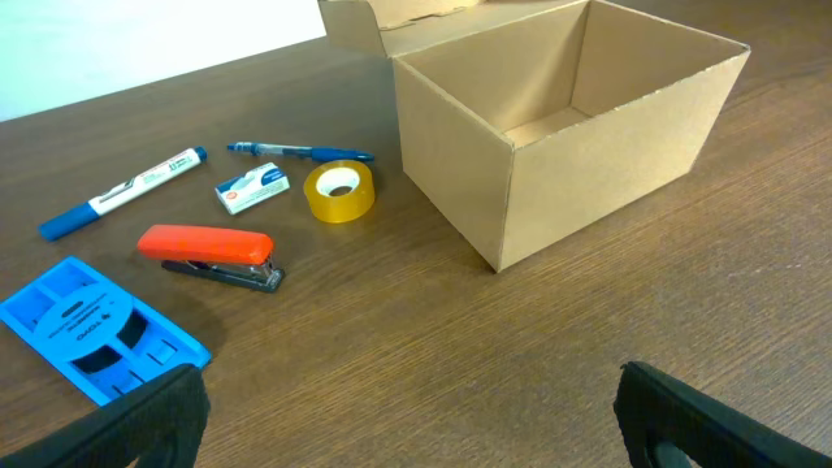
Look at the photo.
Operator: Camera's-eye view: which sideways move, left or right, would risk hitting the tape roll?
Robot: left
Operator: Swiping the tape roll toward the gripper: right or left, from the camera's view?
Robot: right
